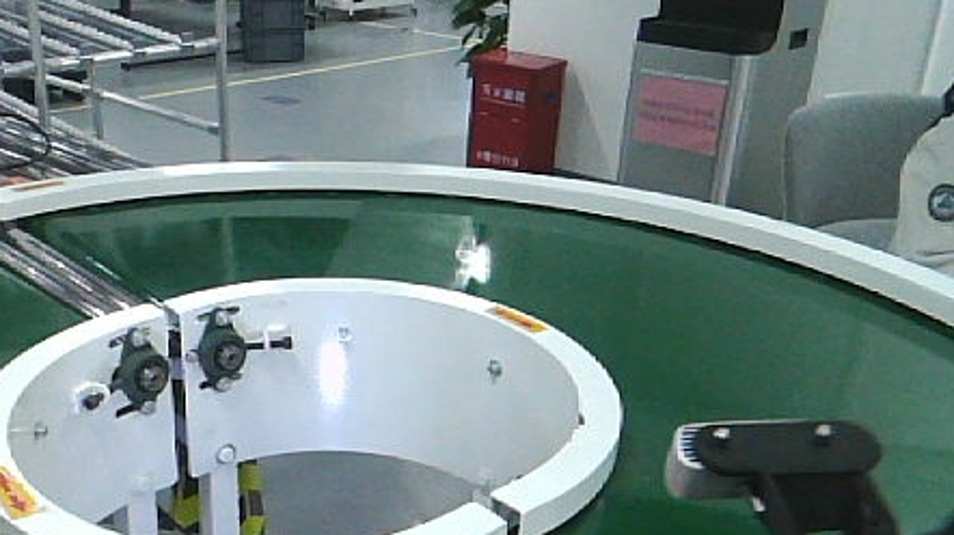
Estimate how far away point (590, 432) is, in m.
0.978
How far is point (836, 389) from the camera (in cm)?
116.9
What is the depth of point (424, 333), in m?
1.283
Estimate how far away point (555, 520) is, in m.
0.885
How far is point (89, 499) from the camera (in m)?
1.216
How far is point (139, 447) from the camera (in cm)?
125.9
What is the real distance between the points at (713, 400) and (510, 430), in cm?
22.6
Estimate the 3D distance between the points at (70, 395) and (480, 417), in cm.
47.8
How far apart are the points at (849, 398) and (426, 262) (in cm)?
58.3
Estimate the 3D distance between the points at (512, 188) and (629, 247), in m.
0.212
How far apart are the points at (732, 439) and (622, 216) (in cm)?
130.2
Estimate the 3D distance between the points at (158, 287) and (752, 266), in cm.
83.9
